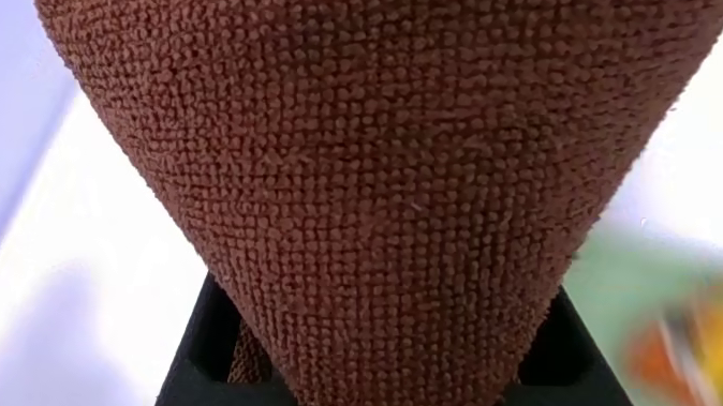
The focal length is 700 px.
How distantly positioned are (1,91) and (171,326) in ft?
0.978

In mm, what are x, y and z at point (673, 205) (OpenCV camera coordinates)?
(178, 1, 416)

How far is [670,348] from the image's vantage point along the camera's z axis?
37.9cm

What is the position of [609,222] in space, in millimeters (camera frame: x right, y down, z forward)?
(145, 11, 425)

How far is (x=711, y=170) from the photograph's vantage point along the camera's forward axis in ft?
1.373

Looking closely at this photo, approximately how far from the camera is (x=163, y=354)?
1.692 ft

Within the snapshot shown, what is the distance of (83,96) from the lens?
2.320ft

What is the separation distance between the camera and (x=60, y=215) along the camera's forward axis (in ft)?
2.093

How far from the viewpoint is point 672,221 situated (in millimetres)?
411

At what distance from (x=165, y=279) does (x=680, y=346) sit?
1.199 feet

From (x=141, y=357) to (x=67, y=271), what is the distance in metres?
0.133

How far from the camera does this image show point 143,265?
56.6cm

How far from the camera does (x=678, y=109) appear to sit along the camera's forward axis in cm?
44.5

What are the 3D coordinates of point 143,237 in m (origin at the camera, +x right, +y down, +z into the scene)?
(-0.186, 0.029, 0.581)

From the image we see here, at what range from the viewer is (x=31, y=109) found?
2.165 ft
